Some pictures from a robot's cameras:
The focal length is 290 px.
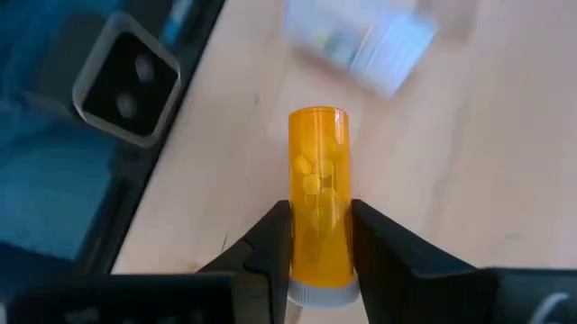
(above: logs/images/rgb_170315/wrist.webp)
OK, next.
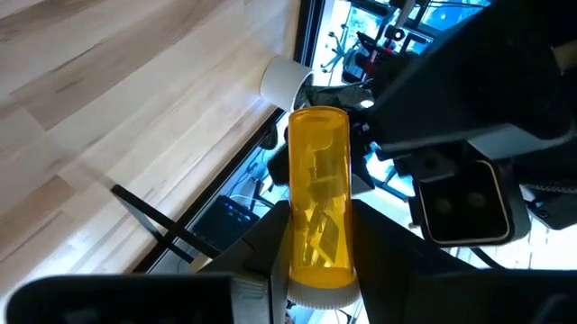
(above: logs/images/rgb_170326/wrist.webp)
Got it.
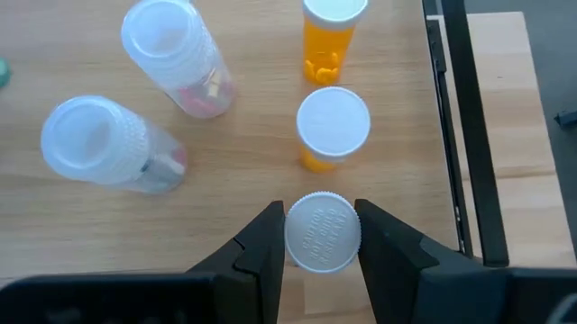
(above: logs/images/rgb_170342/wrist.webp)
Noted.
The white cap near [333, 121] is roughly 26 mm across.
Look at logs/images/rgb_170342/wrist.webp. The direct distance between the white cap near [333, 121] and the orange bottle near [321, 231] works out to 38 mm.
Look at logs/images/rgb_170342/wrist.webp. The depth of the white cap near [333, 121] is 103 mm.
